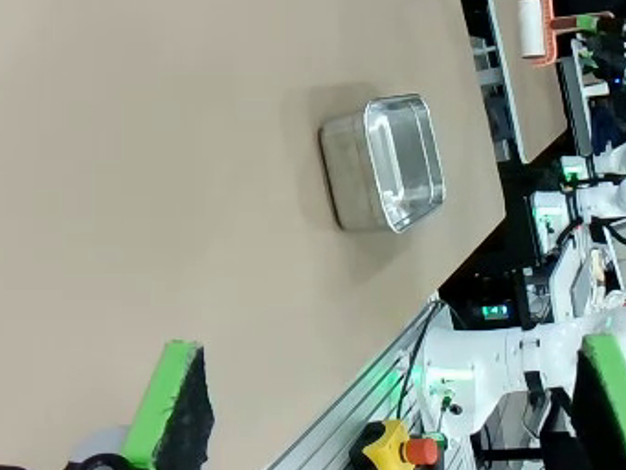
depth from camera for the spot at x=531, y=89
Give it in centimetres.
=> about 224.7 cm
What is the distance between the camera and the spot at x=292, y=111 (centimetres)?
=> about 58.2 cm
Between the spot at x=17, y=48 and the spot at x=531, y=89, what's the distance (centimetres)?
=> about 217.3 cm
